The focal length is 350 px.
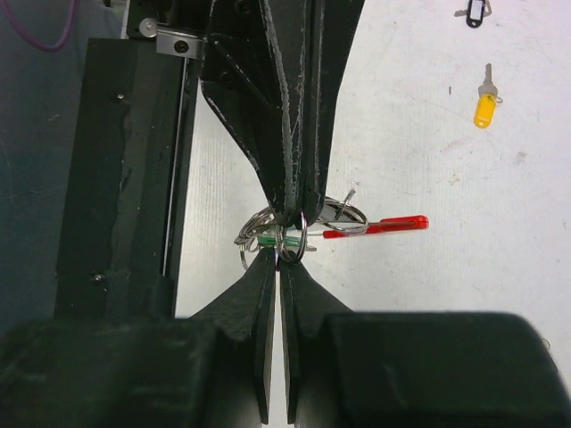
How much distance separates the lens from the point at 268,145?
127mm

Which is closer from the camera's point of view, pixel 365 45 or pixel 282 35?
pixel 282 35

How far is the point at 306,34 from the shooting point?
0.107 metres

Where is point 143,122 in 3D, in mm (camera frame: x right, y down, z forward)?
(-189, -121, 471)

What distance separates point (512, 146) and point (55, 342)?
0.553 m

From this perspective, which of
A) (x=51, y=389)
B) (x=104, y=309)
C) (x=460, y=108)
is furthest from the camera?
(x=460, y=108)

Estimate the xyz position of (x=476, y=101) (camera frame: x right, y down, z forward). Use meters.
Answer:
(0.264, -0.152, 0.475)

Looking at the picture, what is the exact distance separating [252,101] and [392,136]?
372mm

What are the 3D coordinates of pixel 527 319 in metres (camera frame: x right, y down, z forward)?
(0.305, 0.134, 0.435)

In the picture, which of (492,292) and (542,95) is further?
(542,95)

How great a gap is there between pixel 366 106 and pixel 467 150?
14.7cm

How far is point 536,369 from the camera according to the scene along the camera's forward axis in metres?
0.030

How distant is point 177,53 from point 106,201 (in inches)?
14.28

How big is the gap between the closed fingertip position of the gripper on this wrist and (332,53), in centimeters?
8.1

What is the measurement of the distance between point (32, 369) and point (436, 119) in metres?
0.516

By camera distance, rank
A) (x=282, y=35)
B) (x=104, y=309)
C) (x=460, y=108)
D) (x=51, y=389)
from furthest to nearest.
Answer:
(x=460, y=108) > (x=104, y=309) > (x=282, y=35) > (x=51, y=389)

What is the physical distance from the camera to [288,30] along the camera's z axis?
0.104 metres

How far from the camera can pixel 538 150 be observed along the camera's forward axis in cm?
46.5

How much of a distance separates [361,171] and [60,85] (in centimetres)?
42.8

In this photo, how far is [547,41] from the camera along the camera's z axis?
1.599ft

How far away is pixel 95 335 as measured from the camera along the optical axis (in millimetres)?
32

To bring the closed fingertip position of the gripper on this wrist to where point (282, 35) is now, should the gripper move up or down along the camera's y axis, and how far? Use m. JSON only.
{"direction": "up", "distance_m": 0.071}

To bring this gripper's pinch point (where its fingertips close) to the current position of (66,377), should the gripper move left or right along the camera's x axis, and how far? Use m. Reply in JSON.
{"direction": "left", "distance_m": 0.016}

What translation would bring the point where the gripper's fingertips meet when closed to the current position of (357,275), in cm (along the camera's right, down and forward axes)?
(9.6, 6.0, 29.3)

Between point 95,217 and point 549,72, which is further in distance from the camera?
point 549,72

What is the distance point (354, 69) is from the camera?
48.2 cm

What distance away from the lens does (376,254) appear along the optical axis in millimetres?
446
